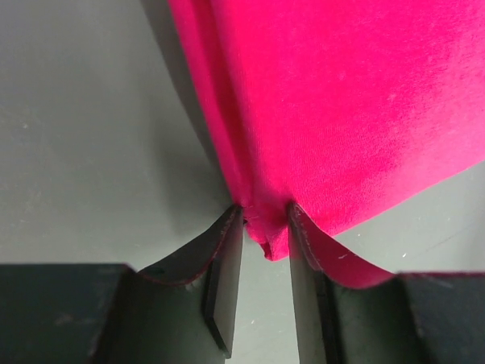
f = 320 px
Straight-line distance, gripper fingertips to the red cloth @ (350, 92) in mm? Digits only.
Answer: 68
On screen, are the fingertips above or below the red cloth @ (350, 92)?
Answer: below
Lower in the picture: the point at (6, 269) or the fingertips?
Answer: the point at (6, 269)
